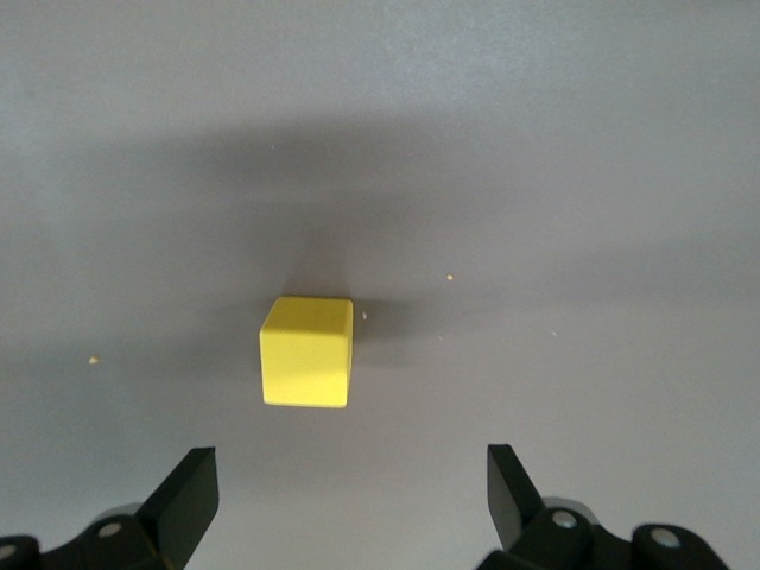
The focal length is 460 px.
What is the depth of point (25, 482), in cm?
35.6
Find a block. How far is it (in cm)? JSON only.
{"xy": [306, 331], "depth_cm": 25.6}
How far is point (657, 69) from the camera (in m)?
0.244
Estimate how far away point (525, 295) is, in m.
0.293
